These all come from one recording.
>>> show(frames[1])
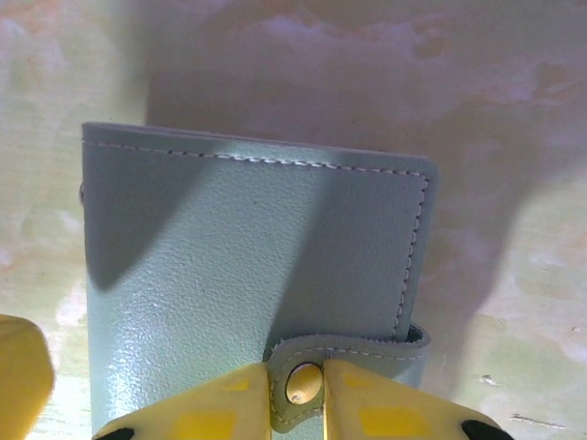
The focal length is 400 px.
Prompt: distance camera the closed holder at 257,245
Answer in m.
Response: approx. 0.083 meters

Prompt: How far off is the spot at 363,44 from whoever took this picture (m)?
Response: approx. 0.092 meters

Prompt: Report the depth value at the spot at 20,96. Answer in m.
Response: approx. 0.097 meters

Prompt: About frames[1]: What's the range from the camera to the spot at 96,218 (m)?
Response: approx. 0.082 meters

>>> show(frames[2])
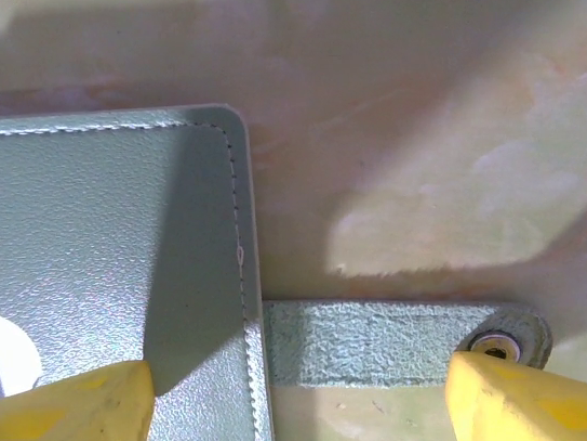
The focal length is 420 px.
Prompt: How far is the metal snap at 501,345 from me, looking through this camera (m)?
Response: approx. 0.091 meters

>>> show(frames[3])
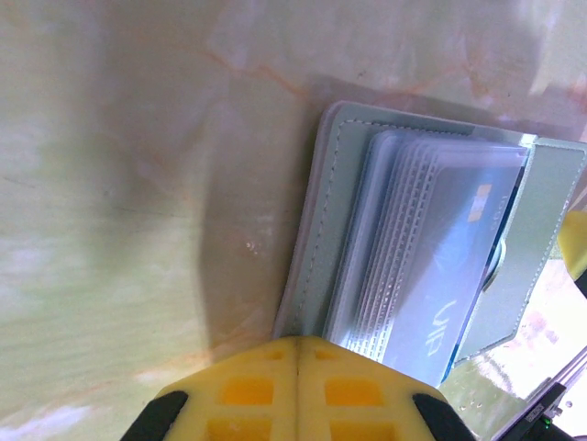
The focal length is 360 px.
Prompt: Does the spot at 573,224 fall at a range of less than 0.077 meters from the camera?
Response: nope

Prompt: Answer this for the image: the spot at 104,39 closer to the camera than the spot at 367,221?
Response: yep

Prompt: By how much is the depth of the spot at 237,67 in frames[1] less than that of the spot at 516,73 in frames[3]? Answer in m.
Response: 0.023 meters

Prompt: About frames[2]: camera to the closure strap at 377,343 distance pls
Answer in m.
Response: approx. 0.095 meters

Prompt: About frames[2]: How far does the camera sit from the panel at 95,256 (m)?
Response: approx. 0.085 meters

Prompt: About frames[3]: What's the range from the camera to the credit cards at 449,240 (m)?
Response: approx. 0.097 meters

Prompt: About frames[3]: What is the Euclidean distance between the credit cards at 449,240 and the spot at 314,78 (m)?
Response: approx. 0.057 meters

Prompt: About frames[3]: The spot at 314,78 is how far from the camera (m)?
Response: approx. 0.071 meters

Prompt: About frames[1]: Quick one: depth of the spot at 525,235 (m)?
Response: approx. 0.102 meters

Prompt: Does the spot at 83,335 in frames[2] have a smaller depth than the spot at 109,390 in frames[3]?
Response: nope

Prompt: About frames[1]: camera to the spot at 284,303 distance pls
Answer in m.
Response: approx. 0.086 meters

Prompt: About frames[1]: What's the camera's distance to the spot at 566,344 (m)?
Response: approx. 0.108 meters

